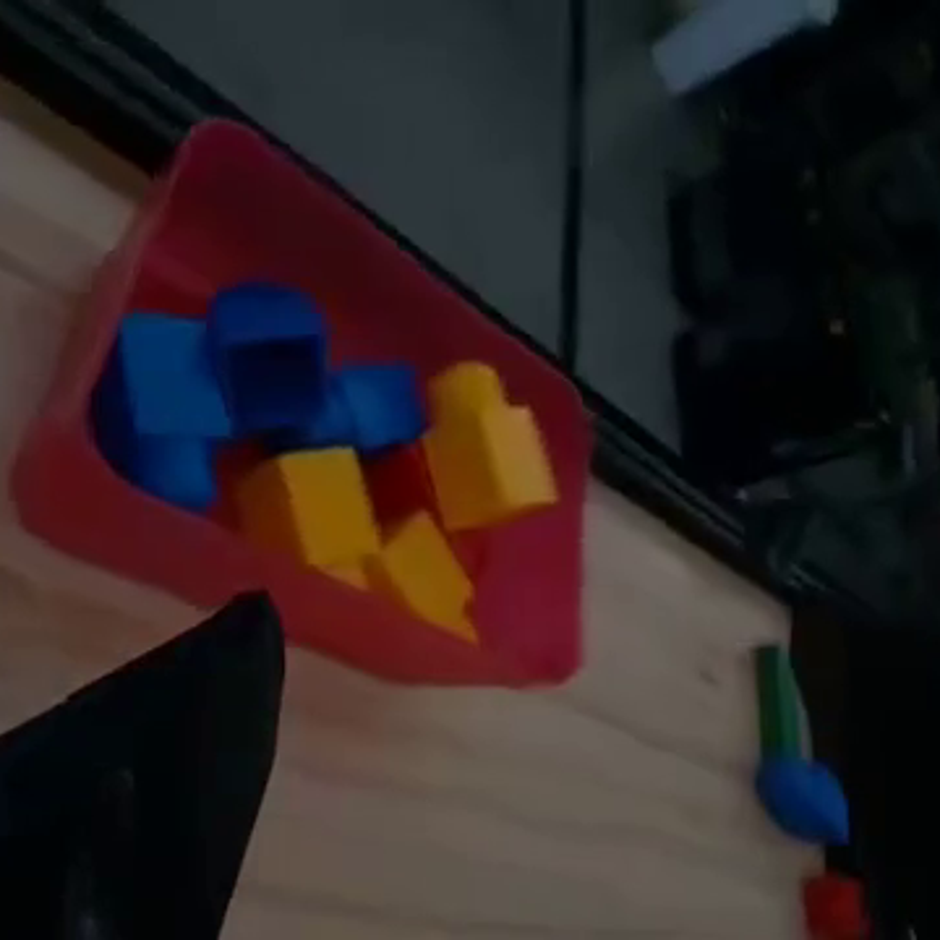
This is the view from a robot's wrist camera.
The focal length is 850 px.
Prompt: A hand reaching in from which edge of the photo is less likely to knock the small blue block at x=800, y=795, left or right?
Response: left

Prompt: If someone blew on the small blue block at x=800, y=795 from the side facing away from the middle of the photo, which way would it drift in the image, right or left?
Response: left

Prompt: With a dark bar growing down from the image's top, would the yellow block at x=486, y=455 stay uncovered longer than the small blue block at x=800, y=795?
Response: no

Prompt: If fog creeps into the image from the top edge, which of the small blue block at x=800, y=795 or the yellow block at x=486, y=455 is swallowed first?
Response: the yellow block

